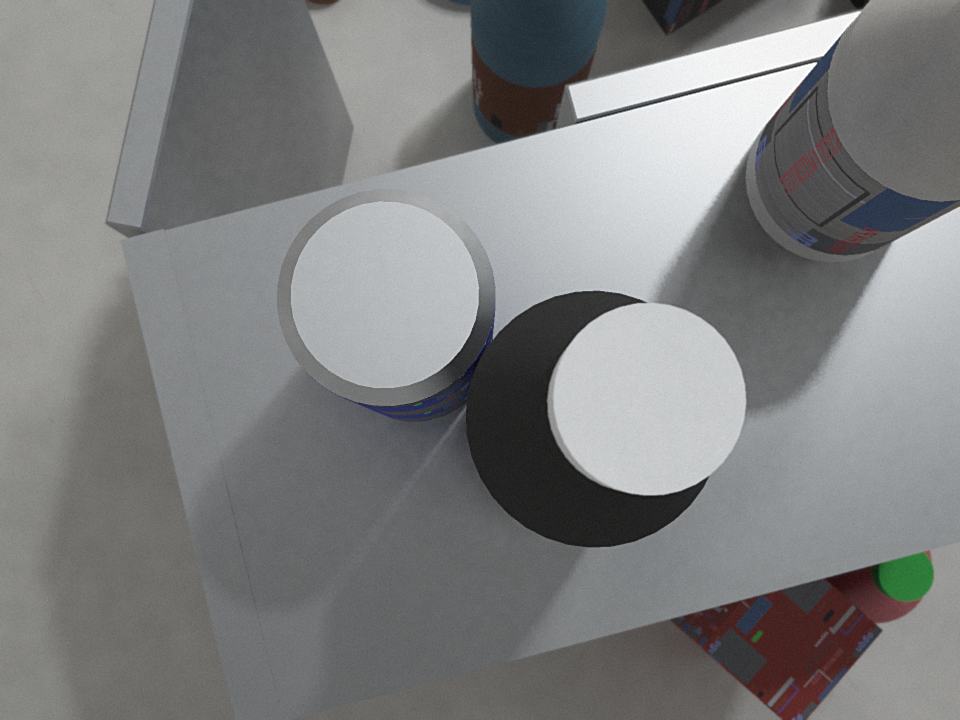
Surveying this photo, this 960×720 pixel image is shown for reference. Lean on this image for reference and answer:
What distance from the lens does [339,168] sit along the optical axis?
81.8 centimetres

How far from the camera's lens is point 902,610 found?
68.9cm

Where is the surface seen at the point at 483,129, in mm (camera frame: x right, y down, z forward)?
(2, -162, 843)

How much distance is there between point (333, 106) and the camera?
750 millimetres

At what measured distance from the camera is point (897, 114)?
29.6cm

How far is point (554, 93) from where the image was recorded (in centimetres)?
71.5

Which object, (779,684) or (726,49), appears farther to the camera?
(779,684)

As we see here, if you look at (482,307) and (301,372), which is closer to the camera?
(482,307)

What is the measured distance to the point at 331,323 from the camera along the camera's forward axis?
0.936 feet

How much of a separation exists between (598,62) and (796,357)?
0.482 metres

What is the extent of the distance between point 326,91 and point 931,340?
0.418 m

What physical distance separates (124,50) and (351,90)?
165 mm

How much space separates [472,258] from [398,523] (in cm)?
15.4

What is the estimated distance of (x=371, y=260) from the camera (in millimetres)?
287

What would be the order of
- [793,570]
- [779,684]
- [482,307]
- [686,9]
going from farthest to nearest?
[686,9] → [779,684] → [793,570] → [482,307]

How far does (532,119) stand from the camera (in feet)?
2.505

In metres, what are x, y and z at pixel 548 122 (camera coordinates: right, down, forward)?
(0.044, -0.154, 0.776)
